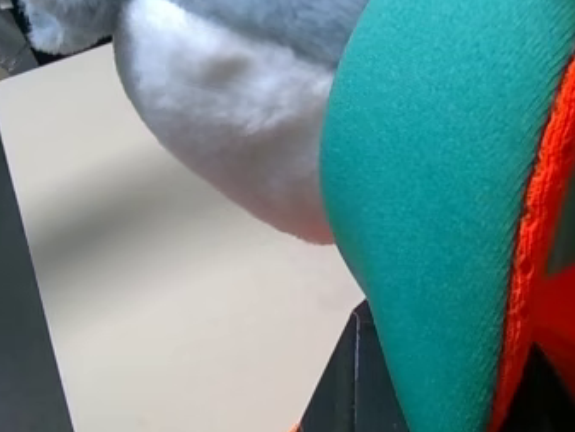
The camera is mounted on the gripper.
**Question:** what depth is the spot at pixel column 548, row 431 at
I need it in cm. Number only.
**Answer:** 8.0

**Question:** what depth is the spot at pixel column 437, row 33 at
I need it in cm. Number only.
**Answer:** 8.0

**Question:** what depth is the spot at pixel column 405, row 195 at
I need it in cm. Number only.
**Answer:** 8.3

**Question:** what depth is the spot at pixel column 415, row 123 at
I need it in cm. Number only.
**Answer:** 8.2

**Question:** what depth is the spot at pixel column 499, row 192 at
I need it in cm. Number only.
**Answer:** 7.3

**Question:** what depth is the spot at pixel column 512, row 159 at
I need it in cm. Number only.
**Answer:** 7.2

